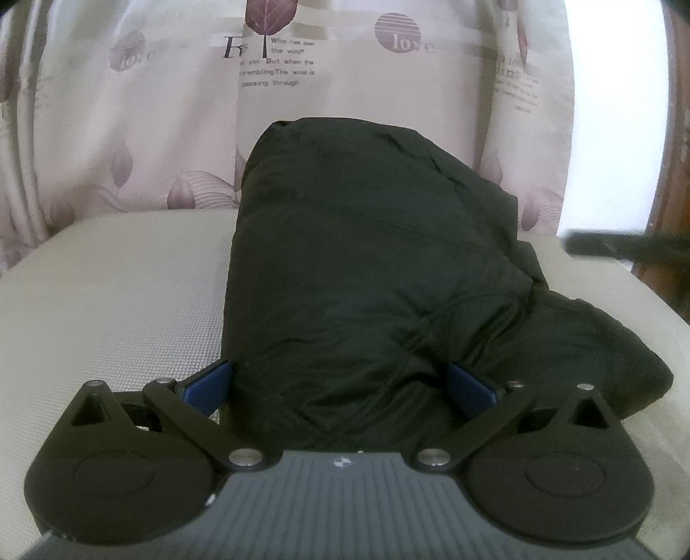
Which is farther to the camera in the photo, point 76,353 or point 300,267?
point 76,353

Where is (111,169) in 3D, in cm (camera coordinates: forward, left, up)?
(46.2, 43.5, 22.2)

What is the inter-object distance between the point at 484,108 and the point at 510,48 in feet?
0.437

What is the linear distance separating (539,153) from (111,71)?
2.660ft

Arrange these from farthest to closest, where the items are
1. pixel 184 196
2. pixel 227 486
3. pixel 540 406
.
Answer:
pixel 184 196 > pixel 540 406 > pixel 227 486

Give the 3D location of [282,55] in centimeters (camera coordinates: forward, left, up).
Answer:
(36.4, 8.5, 33.0)

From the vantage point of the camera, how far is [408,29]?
0.391 metres

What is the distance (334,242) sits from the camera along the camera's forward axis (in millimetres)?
183

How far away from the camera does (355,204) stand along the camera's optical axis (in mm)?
208

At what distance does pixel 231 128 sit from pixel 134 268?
0.914 feet

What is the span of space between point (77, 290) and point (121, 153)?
312 millimetres

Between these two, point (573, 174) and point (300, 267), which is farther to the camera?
point (573, 174)

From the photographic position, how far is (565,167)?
52.1 centimetres

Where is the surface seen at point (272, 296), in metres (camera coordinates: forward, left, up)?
(0.162, 0.035, -0.004)

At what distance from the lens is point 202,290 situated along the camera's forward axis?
12.56 inches

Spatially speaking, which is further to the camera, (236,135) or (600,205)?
(600,205)

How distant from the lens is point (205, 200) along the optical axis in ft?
1.730

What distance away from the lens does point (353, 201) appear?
20.9 cm

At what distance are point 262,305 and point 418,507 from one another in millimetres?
130

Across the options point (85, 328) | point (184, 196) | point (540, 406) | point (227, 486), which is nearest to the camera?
point (227, 486)

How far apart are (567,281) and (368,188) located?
387 mm

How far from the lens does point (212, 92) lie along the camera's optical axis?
0.425 m

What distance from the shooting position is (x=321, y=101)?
1.445ft
